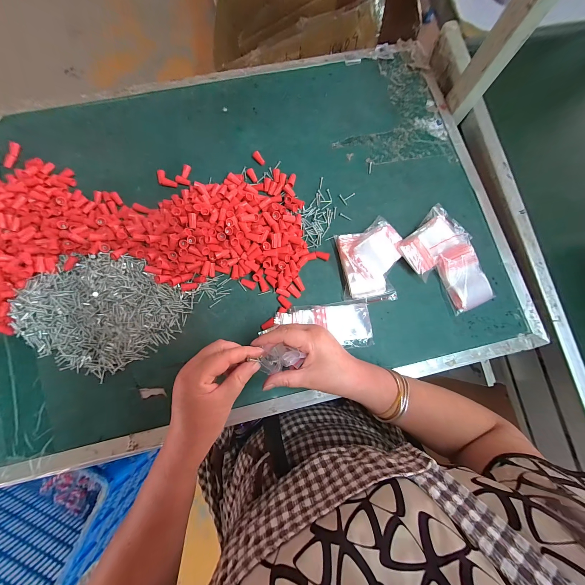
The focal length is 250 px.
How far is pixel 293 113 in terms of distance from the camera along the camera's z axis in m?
0.444

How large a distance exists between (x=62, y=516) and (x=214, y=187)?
1.439 metres

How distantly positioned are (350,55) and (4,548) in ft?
5.679

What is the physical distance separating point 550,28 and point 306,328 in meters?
0.853

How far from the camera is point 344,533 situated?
189mm

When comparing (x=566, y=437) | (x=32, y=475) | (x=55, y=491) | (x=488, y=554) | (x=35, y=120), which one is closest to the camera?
(x=488, y=554)

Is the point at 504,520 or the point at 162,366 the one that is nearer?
the point at 504,520

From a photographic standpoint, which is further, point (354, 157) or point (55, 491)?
point (55, 491)

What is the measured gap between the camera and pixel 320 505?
216mm

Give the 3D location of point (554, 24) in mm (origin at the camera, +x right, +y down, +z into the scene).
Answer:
(560, -571, 524)

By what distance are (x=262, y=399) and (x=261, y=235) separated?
0.781 ft

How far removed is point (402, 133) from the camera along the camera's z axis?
0.441 m

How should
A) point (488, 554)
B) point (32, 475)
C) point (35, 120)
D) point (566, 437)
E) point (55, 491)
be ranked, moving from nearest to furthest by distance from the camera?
point (488, 554), point (32, 475), point (566, 437), point (35, 120), point (55, 491)

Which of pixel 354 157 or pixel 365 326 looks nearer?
pixel 365 326

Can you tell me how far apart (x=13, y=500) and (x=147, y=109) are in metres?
1.509

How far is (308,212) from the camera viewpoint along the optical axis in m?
0.400

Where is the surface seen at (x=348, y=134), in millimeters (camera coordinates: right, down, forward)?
(99, -281, 438)

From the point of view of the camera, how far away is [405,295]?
0.374 metres

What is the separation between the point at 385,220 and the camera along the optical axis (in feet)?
1.301

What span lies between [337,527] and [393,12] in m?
1.136

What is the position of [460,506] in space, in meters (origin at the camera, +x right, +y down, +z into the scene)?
(0.125, 0.159, 0.182)

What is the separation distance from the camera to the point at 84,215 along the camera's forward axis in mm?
387

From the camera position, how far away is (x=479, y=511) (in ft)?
0.590
